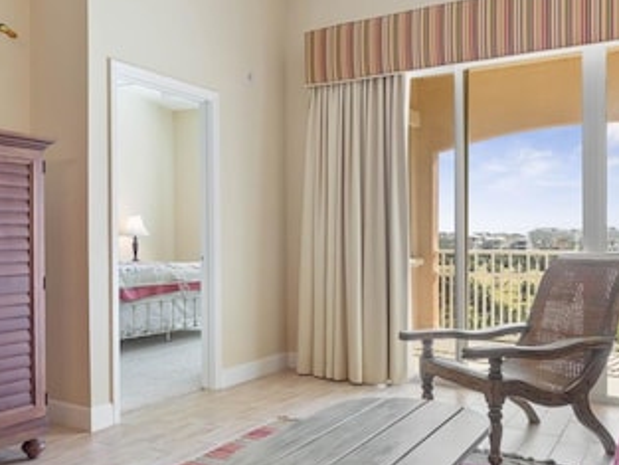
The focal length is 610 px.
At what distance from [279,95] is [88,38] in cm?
191

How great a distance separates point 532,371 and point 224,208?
2.35 meters

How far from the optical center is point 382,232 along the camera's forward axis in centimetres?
447

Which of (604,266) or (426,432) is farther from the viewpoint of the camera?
(604,266)

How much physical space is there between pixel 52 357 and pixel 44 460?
0.74 m

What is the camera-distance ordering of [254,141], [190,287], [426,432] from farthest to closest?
[190,287], [254,141], [426,432]

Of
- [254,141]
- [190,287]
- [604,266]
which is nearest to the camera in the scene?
[604,266]

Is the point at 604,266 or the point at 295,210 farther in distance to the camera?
the point at 295,210

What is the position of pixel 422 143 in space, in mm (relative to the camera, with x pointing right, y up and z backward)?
(841, 664, -4633)

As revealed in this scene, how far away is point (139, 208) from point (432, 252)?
192 inches

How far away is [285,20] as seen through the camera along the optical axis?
507 centimetres

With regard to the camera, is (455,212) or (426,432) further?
(455,212)

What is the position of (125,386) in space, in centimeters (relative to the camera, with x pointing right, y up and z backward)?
(-133, -111, -438)

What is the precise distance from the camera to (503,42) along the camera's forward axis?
4.07 m

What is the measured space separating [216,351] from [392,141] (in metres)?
1.96

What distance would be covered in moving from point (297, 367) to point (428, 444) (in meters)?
3.06

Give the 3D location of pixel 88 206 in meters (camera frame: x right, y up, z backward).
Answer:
(-1.24, 0.14, -3.40)

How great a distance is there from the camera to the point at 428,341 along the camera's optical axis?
317 cm

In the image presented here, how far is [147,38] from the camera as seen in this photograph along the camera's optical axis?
3788 mm

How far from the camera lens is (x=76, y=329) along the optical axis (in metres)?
3.43

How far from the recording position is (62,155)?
11.5 feet

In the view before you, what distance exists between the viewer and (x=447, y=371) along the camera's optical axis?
298cm

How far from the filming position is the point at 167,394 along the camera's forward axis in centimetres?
416
